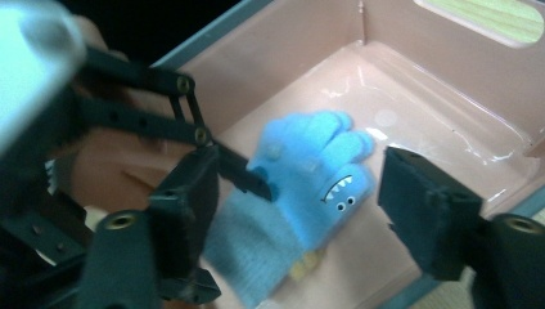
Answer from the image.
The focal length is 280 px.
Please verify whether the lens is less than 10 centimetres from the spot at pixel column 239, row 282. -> no
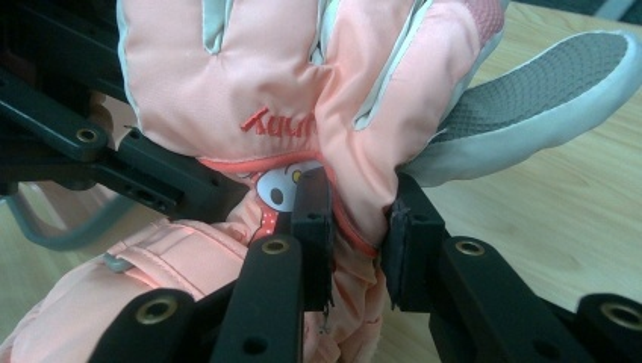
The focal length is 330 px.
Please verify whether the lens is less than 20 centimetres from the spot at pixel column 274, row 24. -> yes
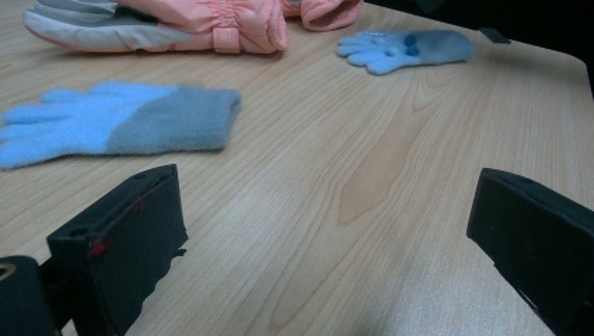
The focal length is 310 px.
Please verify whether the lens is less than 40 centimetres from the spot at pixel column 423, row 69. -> yes
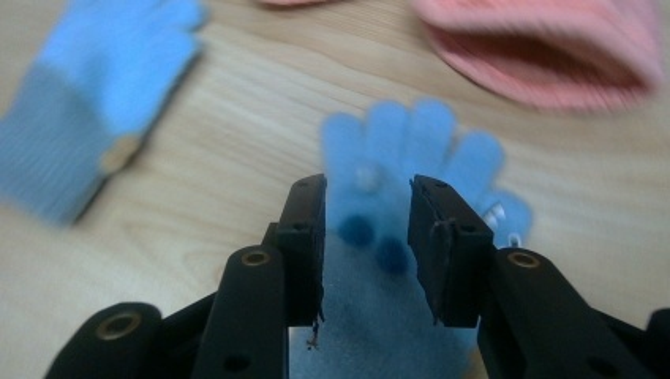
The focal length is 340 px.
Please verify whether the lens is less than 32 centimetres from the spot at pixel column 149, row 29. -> yes
